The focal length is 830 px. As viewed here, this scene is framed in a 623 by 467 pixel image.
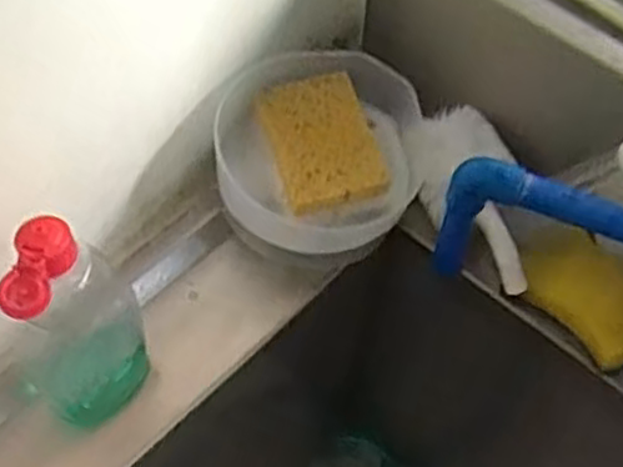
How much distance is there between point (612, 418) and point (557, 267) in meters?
0.355

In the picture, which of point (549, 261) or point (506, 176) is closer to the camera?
point (506, 176)

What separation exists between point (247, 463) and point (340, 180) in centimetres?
39.3

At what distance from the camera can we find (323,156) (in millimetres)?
564

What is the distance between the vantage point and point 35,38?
39.2cm

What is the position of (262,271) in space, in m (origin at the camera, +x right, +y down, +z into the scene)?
(-0.034, 0.026, 0.573)

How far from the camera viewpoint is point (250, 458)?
0.833 meters

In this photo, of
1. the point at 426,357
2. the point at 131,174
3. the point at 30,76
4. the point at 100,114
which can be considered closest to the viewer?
the point at 30,76

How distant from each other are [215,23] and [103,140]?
0.100 meters

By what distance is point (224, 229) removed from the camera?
593 millimetres

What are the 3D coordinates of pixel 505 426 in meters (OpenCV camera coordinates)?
(0.206, 0.205, 0.877)

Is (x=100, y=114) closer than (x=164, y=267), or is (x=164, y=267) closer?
(x=100, y=114)

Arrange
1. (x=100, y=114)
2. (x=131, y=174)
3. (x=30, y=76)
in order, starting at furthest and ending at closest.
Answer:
(x=131, y=174), (x=100, y=114), (x=30, y=76)

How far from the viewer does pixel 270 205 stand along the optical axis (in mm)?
567

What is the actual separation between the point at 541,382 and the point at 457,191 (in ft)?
1.424

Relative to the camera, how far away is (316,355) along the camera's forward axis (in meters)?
0.859

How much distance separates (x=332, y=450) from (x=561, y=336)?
380 mm

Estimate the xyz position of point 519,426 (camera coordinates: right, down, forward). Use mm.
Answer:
(221, 204, 874)

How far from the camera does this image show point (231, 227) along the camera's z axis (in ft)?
1.958

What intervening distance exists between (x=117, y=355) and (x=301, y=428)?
39.3cm

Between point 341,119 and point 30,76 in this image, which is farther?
point 341,119

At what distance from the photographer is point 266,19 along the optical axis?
21.97 inches

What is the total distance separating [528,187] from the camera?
0.482m
